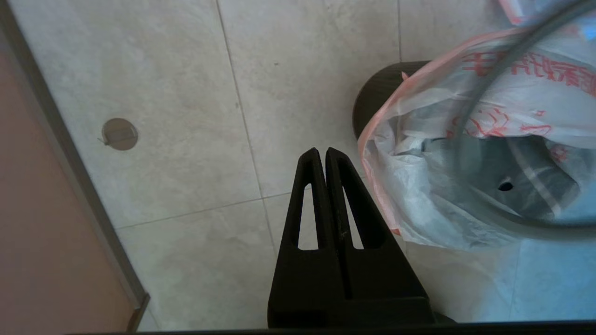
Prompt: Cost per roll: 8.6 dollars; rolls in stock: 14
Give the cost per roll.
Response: 8.6 dollars

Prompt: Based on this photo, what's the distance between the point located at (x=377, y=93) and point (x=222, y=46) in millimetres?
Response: 274 mm

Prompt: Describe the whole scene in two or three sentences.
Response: A black two-fingered gripper points across a pale tiled floor, with its fingers close together. On the right, a dark bin is lined with a white plastic bag that has red printing, and a blurry grey cable or tube curves in front of it. On the left there is a small round brownish disc on the floor, next to a pinkish-brown panel.

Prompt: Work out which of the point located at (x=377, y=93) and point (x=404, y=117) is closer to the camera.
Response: Point (x=404, y=117)

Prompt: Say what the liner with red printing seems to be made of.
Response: It seems to be made of thin plastic.

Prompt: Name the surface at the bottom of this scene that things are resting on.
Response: A pale tiled floor

